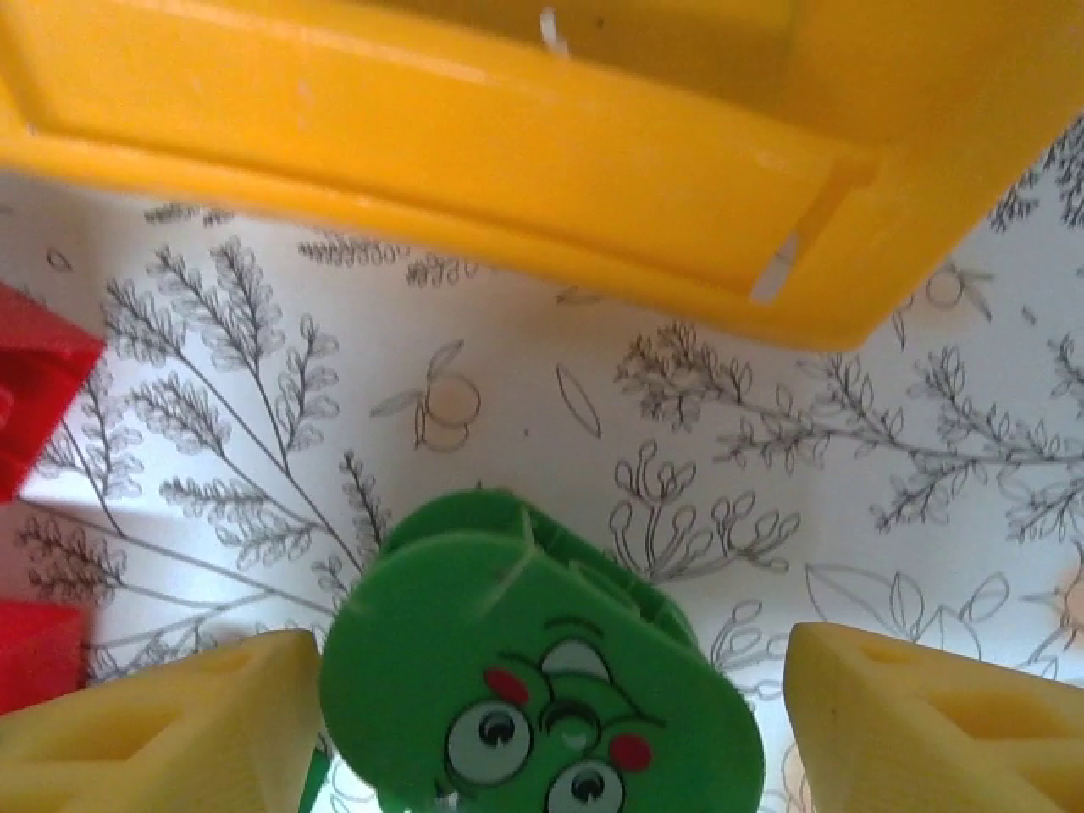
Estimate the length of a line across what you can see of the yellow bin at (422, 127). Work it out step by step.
Physical size ≈ 10.9 cm
Edge pixels: (48, 175), (1018, 175)
Size in the image = 1018 - 48 = 970 px
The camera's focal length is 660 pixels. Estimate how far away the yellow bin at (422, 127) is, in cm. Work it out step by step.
Depth = focal length × physical size / size in the image = 660 × 10.9 / 970 = 7.4 cm
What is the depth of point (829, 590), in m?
0.121
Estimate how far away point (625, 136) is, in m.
0.071
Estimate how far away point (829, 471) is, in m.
0.119
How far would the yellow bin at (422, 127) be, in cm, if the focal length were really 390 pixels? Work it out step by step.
Depth = focal length × physical size / size in the image = 390 × 10.9 / 970 = 4.4 cm
